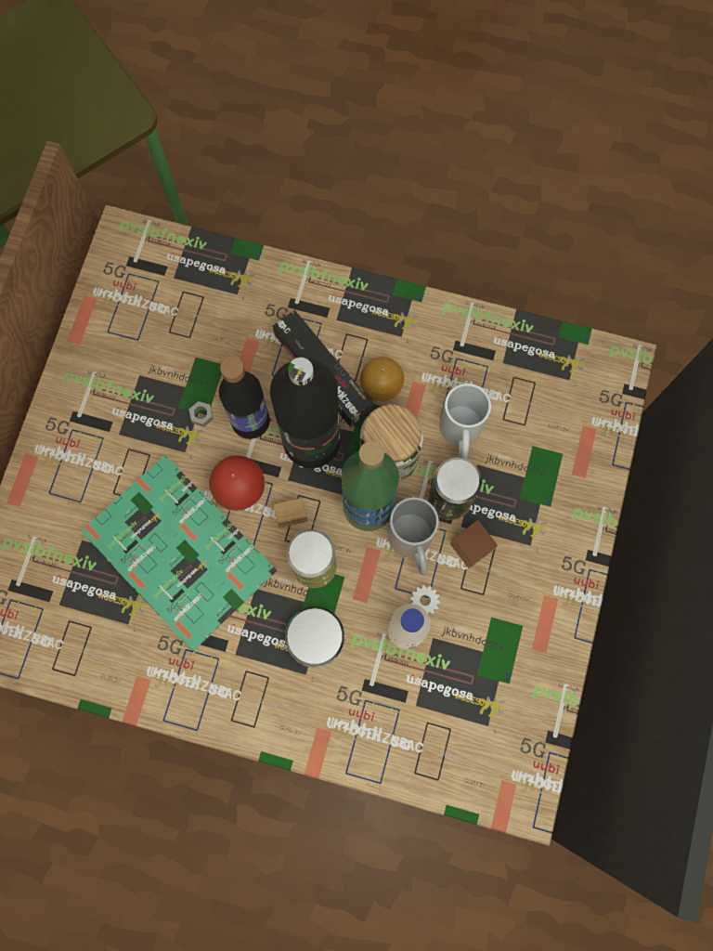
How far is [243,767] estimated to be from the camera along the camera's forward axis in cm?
214.6

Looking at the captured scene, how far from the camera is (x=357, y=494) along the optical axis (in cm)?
124.8

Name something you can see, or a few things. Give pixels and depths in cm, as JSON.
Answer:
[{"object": "cube", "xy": [473, 544], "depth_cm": 138.8}, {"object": "mug", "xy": [413, 528], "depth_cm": 143.6}]

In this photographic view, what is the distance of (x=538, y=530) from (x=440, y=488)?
0.662 ft

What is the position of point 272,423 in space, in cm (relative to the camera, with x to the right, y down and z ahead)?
(-12.9, -8.0, 148.0)

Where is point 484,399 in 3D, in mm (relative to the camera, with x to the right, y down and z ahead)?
(186, -110, 1406)

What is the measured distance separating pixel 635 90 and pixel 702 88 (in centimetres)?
17.8

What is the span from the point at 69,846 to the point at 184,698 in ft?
3.132

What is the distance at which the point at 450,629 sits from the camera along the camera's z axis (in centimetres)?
140.4

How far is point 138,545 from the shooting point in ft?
4.670

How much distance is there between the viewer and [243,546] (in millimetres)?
1423

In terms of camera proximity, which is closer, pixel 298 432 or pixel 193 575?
pixel 298 432

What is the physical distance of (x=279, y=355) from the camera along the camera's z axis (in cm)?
150.7

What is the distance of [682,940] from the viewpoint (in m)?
2.061

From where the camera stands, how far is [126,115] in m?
2.023

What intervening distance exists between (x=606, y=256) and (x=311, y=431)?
145.0cm

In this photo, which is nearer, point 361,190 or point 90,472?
point 90,472

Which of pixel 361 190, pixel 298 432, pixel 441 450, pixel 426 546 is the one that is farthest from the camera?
pixel 361 190
